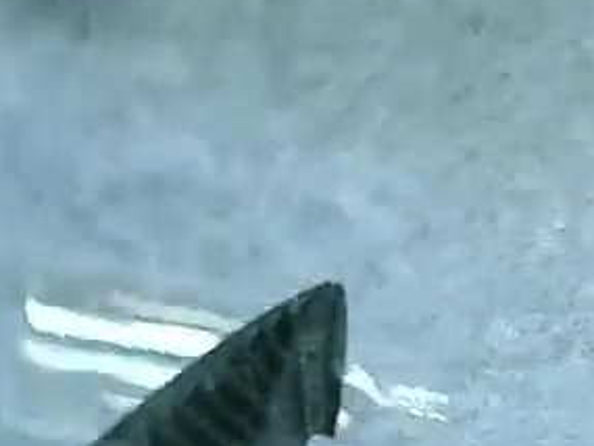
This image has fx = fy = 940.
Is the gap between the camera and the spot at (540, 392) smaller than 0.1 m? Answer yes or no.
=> no
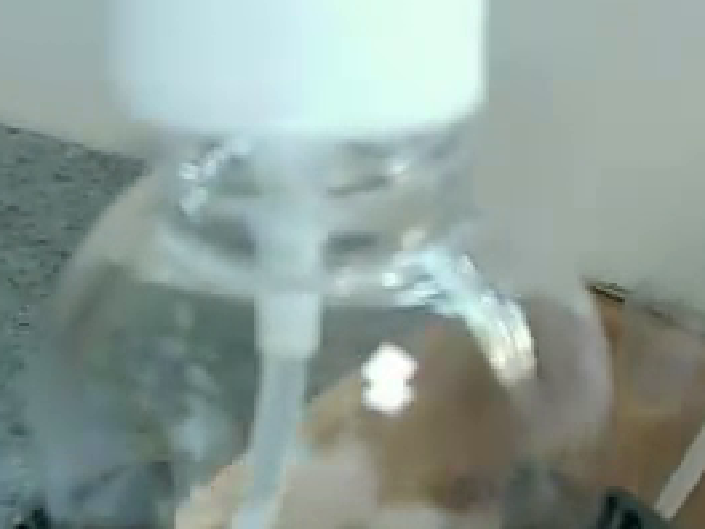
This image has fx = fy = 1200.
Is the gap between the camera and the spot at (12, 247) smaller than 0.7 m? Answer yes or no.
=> yes
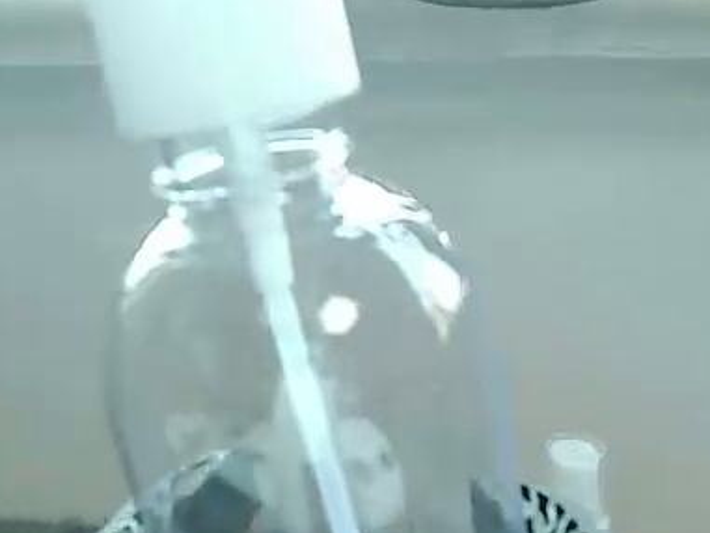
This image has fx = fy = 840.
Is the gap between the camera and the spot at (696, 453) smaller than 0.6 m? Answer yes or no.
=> yes
